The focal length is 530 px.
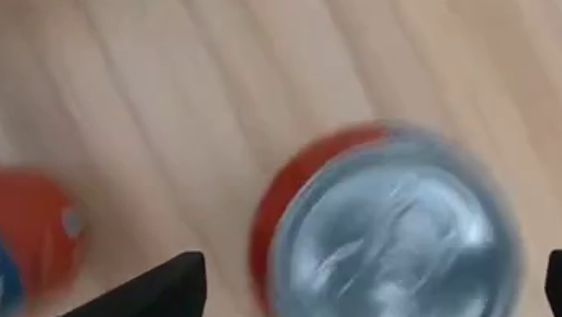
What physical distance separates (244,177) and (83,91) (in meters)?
0.076

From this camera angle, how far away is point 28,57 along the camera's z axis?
0.228 metres

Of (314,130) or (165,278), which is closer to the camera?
(165,278)

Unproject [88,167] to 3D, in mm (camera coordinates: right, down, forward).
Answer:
(-80, 4, 228)

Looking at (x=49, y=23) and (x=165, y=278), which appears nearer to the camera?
(x=165, y=278)

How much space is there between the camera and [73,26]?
0.752 feet

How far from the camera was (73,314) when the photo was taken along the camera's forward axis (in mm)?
78

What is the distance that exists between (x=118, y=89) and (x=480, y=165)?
163mm

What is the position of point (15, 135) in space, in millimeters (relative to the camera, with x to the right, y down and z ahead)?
(-108, -9, 227)

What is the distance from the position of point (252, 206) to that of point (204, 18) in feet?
0.273

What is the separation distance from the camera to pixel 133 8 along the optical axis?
230 mm

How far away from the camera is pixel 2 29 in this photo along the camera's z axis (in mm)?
228

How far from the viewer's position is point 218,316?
228 mm

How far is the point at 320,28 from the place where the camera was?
0.233 metres

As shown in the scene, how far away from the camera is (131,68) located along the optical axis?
22.9 cm

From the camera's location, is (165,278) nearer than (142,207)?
Yes

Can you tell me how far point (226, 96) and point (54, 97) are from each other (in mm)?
71

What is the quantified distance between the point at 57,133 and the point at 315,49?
0.375 ft

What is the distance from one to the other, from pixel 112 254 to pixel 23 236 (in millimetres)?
60

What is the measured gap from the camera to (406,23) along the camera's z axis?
234mm

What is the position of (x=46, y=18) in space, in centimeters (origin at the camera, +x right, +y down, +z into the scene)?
(-9.6, -5.8, 22.9)
